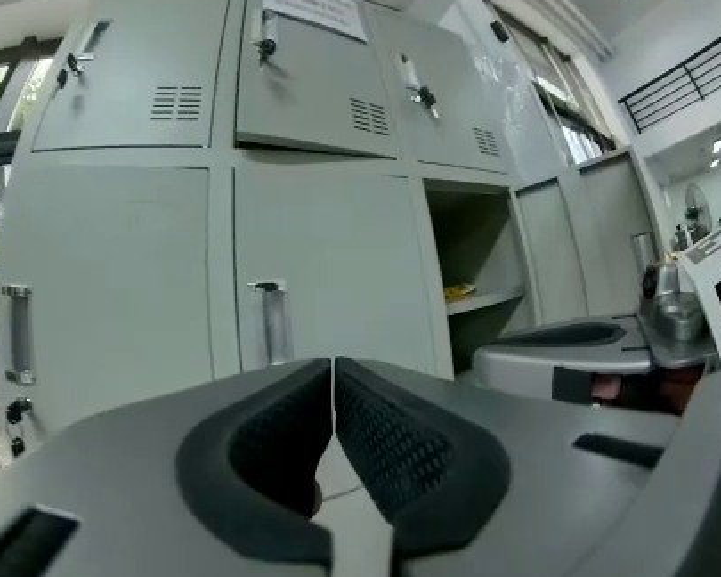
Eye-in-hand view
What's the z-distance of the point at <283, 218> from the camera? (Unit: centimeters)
I'd estimate 31.2 cm.
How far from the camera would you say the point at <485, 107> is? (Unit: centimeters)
About 52.2 cm.
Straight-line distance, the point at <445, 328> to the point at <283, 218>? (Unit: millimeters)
About 283 mm apart.
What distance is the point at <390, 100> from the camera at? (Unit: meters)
Maybe 0.403 m.
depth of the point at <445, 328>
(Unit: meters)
Its depth is about 0.409 m.
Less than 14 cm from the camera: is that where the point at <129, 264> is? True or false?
false
